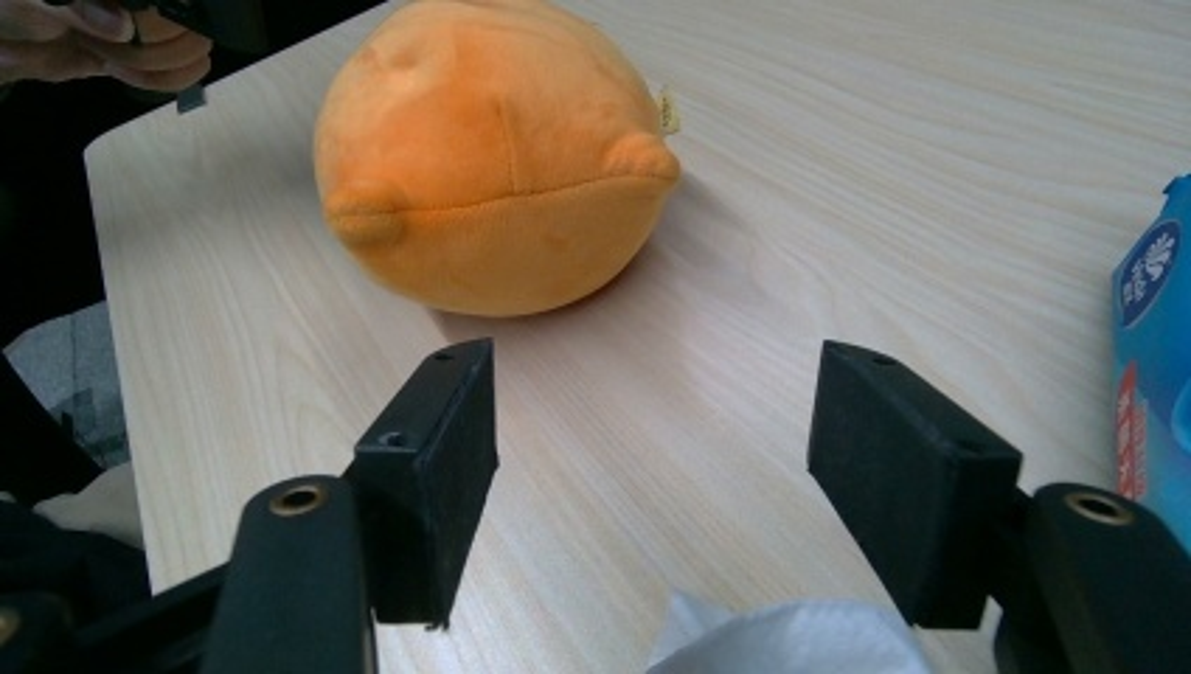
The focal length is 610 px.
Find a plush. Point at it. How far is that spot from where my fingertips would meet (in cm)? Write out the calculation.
Where the fingertips would meet: pixel (643, 372), depth ≈ 11.2 cm
Plush: pixel (498, 172), depth ≈ 18.2 cm
Forward = object depth − fingertip depth = 18.2 − 11.2 = 7.0 cm
Right of the fingertips ≈ -3.8 cm
Down from the fingertips ≈ -5.5 cm
Total distance = √(forward² + right² + down²) = √(7.0² + (-3.8)² + (-5.5)²) = 9.7 cm
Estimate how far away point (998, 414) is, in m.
0.185
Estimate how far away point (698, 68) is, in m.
0.354
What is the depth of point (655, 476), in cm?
19.5
